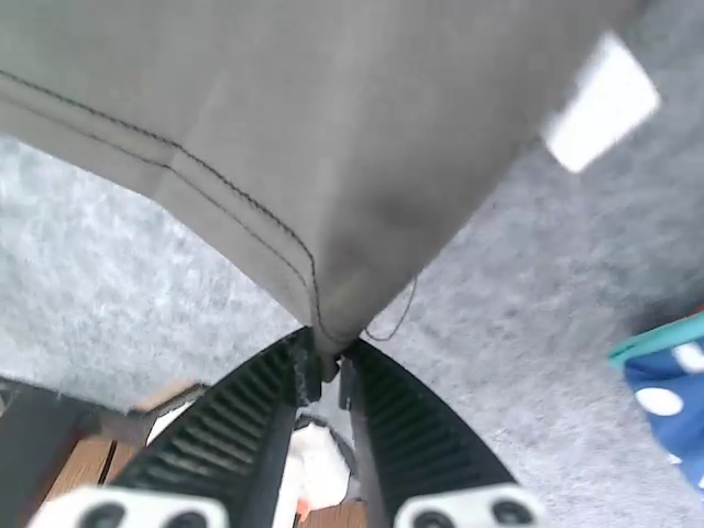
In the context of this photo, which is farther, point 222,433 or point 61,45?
point 61,45

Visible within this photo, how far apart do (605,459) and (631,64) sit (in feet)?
0.632

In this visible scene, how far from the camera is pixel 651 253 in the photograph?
6.03 inches

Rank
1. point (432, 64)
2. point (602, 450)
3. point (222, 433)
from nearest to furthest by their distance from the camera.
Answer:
1. point (222, 433)
2. point (432, 64)
3. point (602, 450)

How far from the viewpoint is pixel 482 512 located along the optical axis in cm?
7.2

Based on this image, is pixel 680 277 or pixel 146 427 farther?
pixel 146 427

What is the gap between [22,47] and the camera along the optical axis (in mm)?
135

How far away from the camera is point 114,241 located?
18.5 cm

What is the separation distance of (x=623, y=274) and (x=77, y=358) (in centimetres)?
24.1

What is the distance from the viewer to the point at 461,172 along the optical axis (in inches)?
5.39

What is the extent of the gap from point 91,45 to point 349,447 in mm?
214

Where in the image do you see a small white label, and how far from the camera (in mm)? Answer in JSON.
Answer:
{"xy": [600, 99], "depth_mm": 123}

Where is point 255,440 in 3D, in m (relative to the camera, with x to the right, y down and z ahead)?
(-0.017, 0.033, 0.092)

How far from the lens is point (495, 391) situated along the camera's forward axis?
21.3cm

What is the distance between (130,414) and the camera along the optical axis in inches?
10.99

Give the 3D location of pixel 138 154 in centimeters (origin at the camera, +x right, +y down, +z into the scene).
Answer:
(-6.4, -3.2, 15.2)

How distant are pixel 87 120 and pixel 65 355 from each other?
0.485ft

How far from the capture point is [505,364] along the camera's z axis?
0.200 meters
